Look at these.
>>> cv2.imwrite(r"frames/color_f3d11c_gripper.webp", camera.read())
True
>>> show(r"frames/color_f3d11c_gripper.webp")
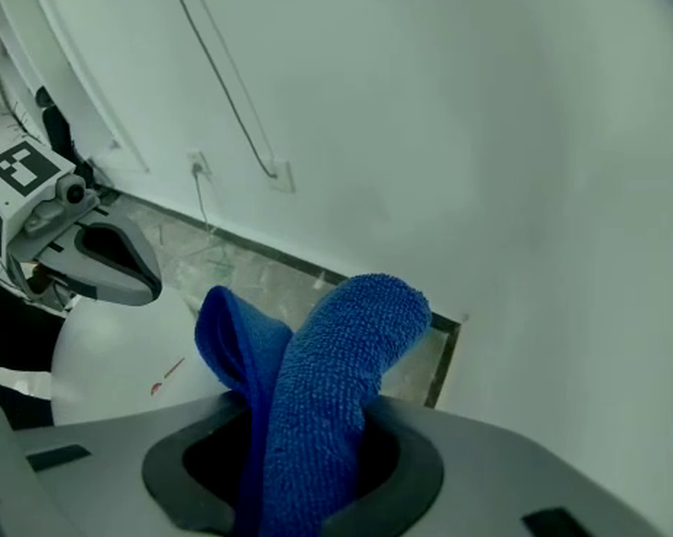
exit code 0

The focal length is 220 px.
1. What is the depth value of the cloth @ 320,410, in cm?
6.0
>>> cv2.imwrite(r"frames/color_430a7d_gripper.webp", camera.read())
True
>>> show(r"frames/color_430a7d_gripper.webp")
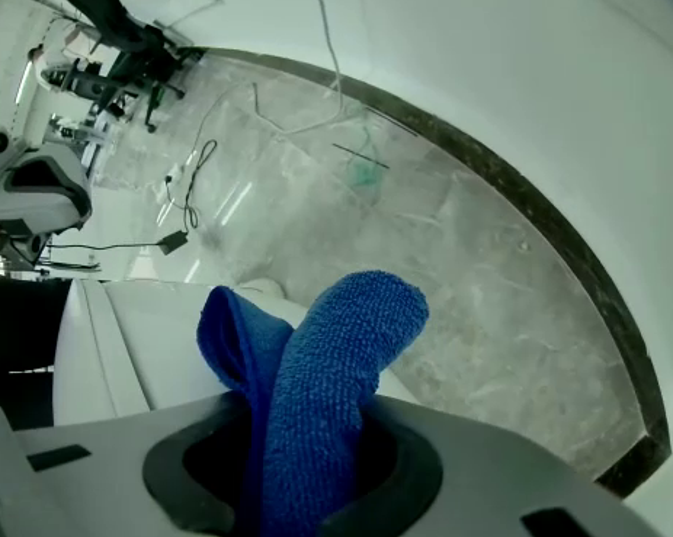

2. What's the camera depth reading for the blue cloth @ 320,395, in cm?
6.2
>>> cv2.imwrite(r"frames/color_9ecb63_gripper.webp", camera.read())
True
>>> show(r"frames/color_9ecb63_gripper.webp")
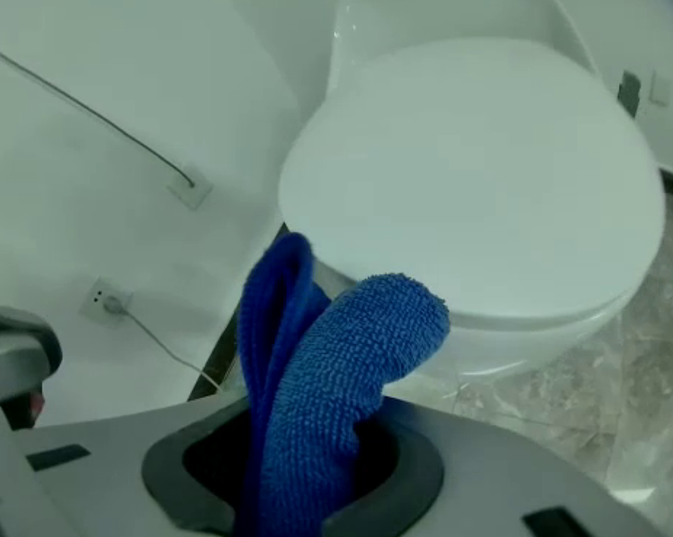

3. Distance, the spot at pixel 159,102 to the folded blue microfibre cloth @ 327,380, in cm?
67.9
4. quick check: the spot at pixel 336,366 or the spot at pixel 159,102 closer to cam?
spot at pixel 336,366
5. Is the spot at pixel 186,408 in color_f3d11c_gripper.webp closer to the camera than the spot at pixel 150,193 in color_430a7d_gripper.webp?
Yes
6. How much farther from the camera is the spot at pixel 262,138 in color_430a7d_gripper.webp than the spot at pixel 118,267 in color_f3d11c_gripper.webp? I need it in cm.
50.9
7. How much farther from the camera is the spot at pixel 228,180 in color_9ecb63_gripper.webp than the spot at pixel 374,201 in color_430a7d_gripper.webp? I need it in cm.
8.9
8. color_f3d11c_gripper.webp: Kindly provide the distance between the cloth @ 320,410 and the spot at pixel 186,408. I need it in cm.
5.2
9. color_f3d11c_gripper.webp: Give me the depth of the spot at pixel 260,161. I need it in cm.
53.1
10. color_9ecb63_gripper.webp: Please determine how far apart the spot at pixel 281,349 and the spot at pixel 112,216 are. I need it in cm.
52.7
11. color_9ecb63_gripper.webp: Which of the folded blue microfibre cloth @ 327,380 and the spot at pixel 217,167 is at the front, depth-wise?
folded blue microfibre cloth @ 327,380
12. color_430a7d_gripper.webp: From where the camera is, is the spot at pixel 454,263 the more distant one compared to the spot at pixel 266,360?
Yes
